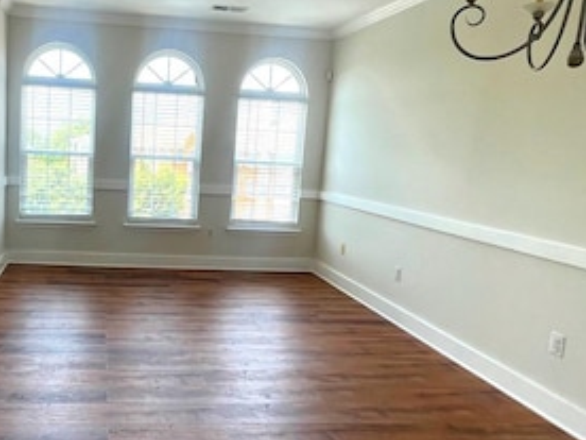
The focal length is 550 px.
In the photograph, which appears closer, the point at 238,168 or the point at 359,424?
the point at 359,424

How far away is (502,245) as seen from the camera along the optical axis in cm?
378

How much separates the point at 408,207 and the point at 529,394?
1724 millimetres

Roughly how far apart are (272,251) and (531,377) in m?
3.26

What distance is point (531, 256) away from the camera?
358cm

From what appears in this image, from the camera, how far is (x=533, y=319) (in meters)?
3.57

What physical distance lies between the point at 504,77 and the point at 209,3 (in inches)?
102

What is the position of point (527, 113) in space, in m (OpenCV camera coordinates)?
(1.28, -0.62, 3.64)

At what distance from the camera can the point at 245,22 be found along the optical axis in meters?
5.76

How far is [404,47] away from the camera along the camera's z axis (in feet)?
16.3

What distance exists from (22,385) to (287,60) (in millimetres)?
4471

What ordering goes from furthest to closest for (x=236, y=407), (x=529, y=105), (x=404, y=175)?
(x=404, y=175) → (x=529, y=105) → (x=236, y=407)

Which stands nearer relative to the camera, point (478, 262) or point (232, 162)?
point (478, 262)

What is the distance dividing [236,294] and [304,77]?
2539 mm

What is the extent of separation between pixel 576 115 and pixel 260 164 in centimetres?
341

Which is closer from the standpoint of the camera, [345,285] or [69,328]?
[69,328]

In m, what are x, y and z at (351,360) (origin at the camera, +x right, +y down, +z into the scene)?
(0.33, 0.94, 3.89)

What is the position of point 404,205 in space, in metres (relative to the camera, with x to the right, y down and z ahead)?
(0.82, -0.12, 4.88)

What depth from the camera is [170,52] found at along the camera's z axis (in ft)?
18.4

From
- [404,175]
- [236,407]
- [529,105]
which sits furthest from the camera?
[404,175]

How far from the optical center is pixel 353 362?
3853 mm

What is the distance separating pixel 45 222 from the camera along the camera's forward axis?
17.7 ft

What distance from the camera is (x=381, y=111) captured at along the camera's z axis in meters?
5.27
